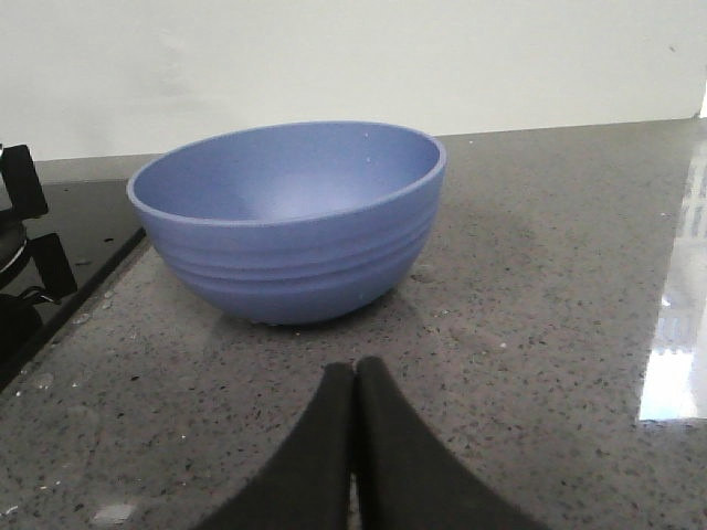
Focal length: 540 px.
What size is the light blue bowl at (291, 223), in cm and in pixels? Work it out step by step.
True size ≈ 12.2 cm
Edge pixels: (145, 230), (433, 216)
Size in the image = √((433 - 145)² + (230 - 216)²) = 288 px
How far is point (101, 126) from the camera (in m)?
0.564
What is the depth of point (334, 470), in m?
0.073
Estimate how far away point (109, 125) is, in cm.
56.3
